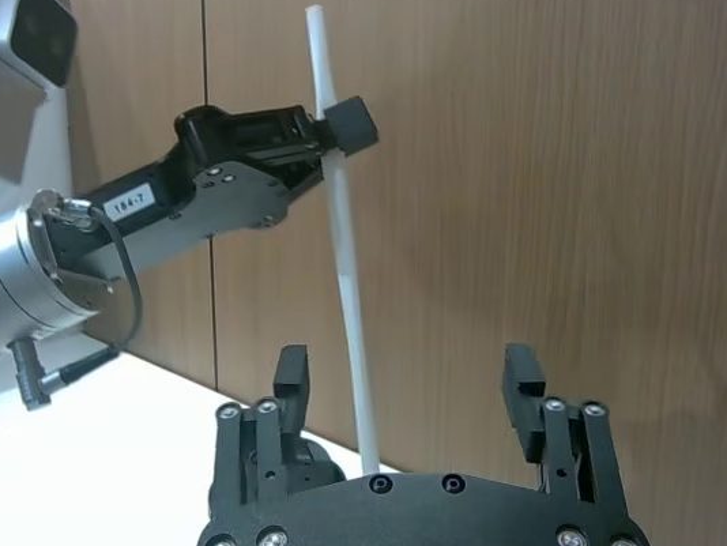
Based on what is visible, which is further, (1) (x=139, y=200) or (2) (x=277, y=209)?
(2) (x=277, y=209)

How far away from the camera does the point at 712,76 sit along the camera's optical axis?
323 millimetres

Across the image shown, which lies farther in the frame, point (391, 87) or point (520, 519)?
point (391, 87)

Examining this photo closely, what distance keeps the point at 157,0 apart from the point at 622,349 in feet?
2.110

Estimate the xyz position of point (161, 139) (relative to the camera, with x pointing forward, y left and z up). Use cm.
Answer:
(69.0, 26.2, 17.3)

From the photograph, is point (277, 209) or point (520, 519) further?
point (277, 209)

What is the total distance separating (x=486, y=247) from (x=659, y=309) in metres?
0.136

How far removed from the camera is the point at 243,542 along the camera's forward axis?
109 millimetres

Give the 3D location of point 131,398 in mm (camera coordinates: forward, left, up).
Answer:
(690, 295, -159)

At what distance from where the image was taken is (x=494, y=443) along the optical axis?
46.8 cm

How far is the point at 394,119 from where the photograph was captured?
0.473m

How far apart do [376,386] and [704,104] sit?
0.366 metres

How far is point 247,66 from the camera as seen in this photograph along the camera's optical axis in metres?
0.571

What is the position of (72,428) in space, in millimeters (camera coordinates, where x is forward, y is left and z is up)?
(624, 335, -179)

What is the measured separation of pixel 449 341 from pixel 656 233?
19.2 cm

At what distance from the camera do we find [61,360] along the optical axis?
2.682 feet

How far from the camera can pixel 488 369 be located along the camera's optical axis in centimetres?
46.0

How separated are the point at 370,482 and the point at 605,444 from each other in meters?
0.063

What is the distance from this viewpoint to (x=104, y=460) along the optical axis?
561 millimetres

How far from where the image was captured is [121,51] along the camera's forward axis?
709mm

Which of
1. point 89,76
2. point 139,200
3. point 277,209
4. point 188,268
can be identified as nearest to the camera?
point 139,200

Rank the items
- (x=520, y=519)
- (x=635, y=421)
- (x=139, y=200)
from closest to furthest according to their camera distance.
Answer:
(x=520, y=519) < (x=139, y=200) < (x=635, y=421)

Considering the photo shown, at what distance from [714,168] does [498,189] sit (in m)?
0.148
